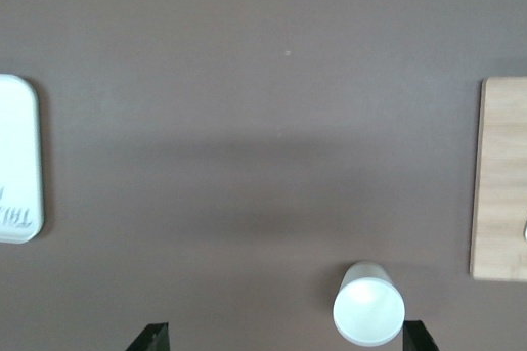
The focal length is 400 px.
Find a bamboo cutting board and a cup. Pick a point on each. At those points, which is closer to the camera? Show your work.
Bamboo cutting board: pixel (520, 107), depth ≈ 44.4 cm
Cup: pixel (358, 299), depth ≈ 49.1 cm
Comparison: 44.4 < 49.1
Closer to the camera: bamboo cutting board
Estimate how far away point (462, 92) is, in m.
0.462
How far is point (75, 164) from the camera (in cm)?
52.3
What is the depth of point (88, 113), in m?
0.511
